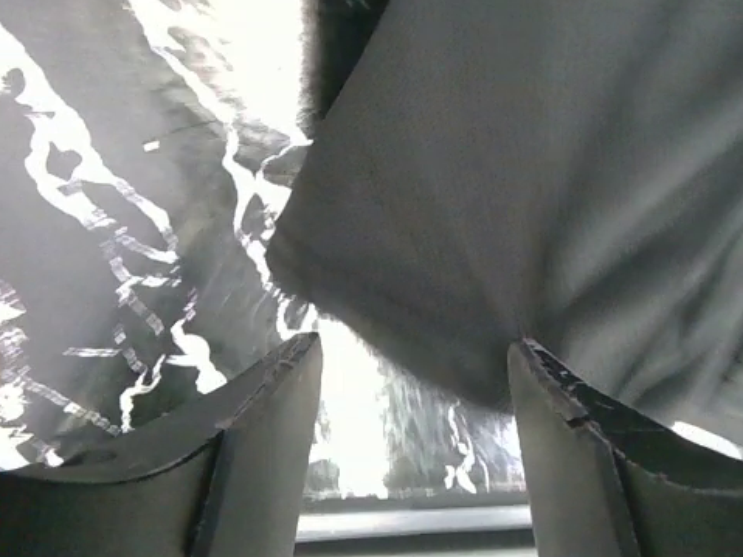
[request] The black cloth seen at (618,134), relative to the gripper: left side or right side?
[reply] right
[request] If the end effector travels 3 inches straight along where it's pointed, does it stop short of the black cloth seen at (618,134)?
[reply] no
